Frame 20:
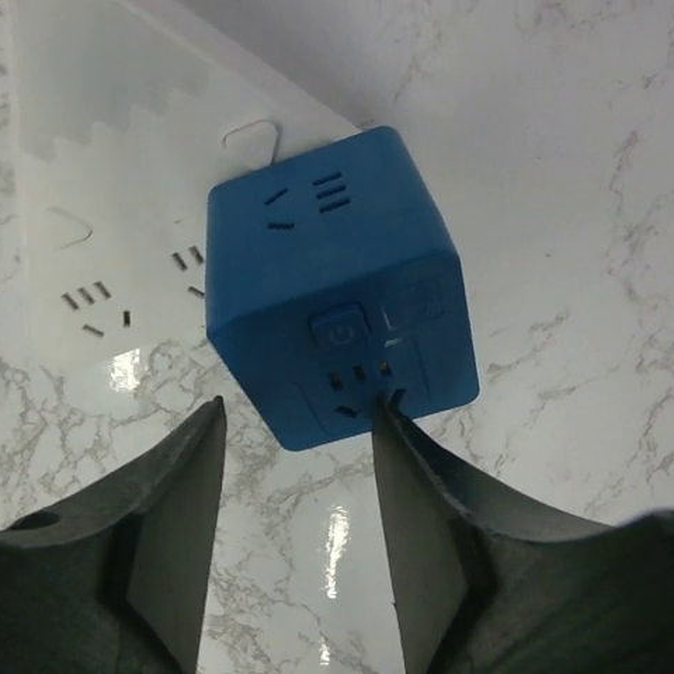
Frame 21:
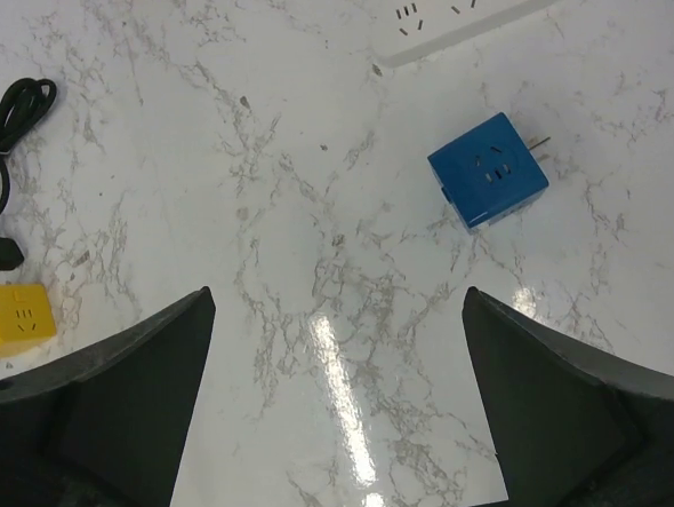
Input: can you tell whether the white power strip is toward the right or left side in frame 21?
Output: right
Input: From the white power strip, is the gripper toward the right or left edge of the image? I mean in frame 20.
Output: right
